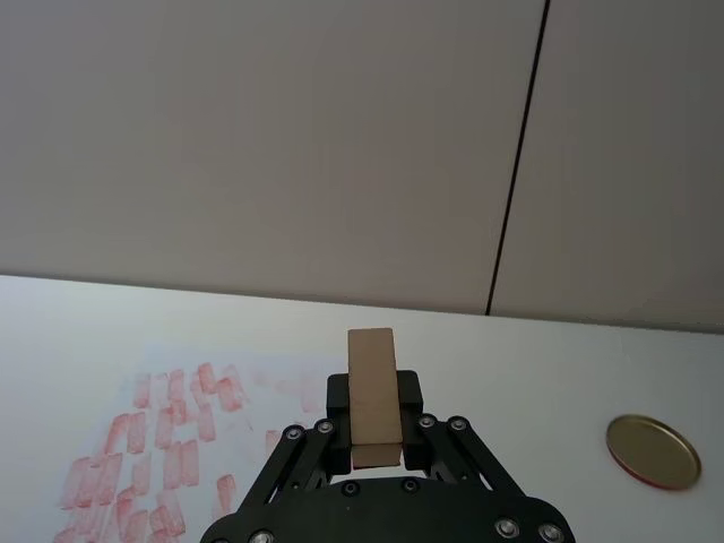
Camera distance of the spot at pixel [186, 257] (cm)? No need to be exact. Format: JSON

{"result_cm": 53}

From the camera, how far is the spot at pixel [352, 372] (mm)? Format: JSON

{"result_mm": 164}

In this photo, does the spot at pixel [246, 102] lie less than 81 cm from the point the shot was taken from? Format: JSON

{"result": true}

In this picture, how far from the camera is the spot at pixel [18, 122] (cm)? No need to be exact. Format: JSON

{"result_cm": 45}

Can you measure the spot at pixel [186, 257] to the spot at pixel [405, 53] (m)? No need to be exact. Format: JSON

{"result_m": 0.33}

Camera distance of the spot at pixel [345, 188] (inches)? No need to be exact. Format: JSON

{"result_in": 18}

